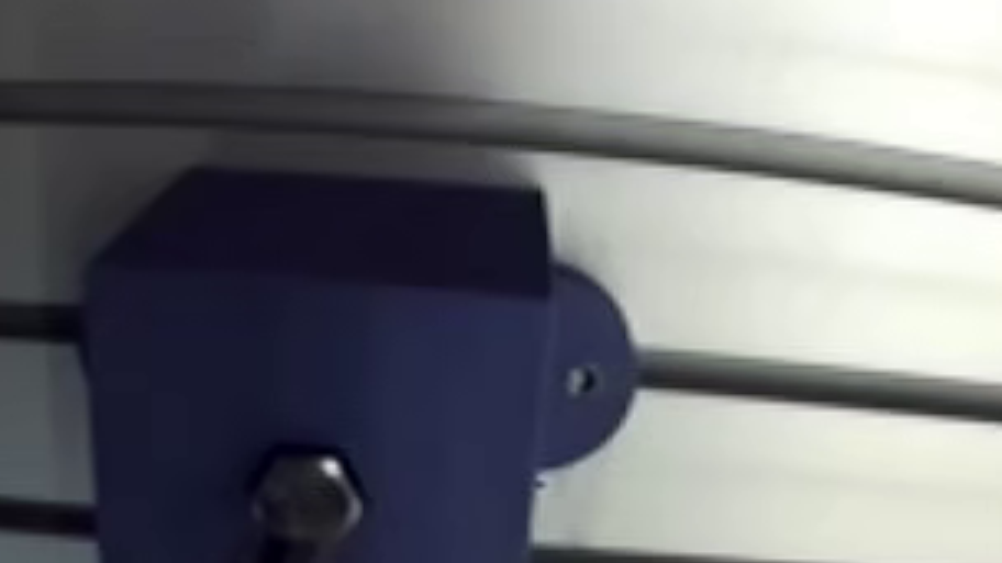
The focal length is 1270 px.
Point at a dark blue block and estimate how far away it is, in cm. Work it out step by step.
Location: (318, 317)
Edges: (93, 415), (534, 441)
Size in the image = sqrt((534 - 93)**2 + (441 - 415)**2) = 442 px
Actual size ~ 7.2 cm
Distance = focal length * actual size / size in the image = 1270 * 7.2 / 442 = 20.7 cm
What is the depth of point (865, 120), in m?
0.247
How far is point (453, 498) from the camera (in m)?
0.207
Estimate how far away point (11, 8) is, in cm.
23.7
